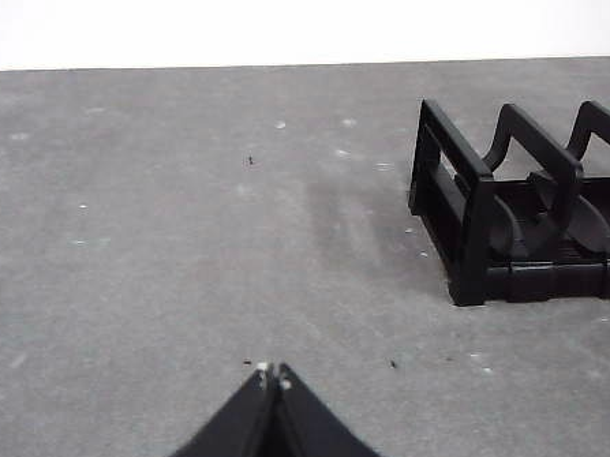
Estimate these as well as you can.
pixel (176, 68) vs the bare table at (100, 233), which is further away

pixel (176, 68)

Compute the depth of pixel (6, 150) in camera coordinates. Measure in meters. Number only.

0.523

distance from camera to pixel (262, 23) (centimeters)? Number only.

73.2

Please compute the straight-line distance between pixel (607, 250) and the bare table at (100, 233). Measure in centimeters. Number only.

30.7

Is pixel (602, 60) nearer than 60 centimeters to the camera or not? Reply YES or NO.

NO.

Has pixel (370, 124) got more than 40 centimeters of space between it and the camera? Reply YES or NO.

YES.

